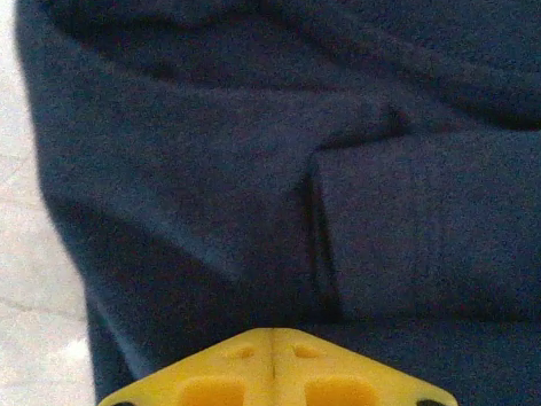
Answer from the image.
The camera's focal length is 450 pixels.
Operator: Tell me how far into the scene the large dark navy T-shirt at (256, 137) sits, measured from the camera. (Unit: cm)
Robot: About 9.5 cm
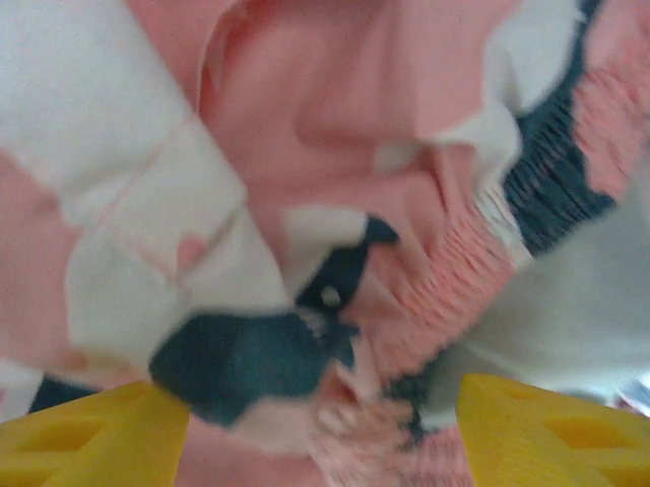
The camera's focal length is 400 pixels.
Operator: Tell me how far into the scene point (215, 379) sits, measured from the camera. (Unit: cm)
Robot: About 7.0 cm
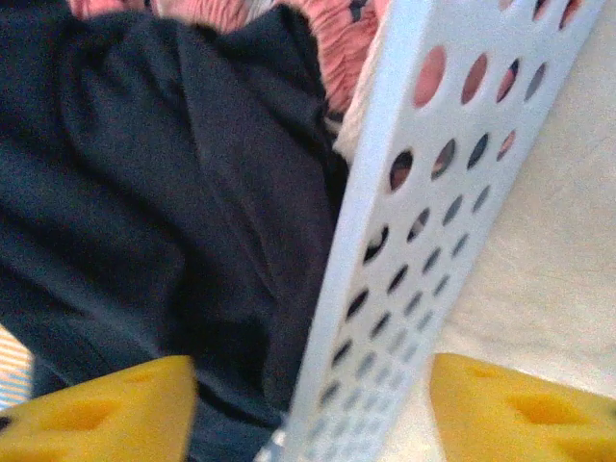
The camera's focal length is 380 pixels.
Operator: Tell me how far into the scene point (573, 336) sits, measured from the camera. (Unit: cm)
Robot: About 10.9 cm
